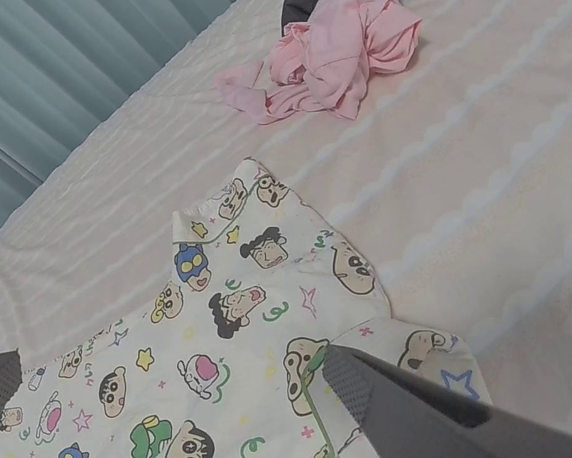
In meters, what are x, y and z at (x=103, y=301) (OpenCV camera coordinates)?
(-0.249, 0.110, 0.405)

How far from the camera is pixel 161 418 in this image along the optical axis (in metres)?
0.263

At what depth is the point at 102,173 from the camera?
0.690 meters

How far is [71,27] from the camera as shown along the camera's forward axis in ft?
2.970

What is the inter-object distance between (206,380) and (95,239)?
39.3 cm

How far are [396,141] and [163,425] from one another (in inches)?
13.40

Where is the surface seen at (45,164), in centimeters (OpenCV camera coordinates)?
(-103.4, -27.3, 113.3)

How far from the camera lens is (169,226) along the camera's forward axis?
0.430 metres

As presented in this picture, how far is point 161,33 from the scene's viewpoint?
111.0 centimetres

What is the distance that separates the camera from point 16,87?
35.41 inches

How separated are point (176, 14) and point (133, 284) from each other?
119.8 centimetres

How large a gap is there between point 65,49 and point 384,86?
1.223 metres

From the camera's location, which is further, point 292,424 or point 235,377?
point 235,377

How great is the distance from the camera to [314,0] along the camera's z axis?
0.435 m

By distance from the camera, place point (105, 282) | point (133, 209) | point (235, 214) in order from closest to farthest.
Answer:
point (235, 214), point (105, 282), point (133, 209)

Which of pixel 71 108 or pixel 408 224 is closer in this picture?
pixel 408 224

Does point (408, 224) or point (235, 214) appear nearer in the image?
point (408, 224)

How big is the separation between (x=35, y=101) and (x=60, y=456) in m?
1.300

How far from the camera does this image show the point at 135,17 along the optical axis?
3.352 feet

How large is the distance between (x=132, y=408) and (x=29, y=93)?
1304 millimetres

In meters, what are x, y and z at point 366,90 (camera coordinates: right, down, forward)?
(0.103, -0.159, 0.380)

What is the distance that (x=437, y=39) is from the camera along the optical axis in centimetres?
36.2

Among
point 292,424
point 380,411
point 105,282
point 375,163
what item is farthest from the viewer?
point 105,282
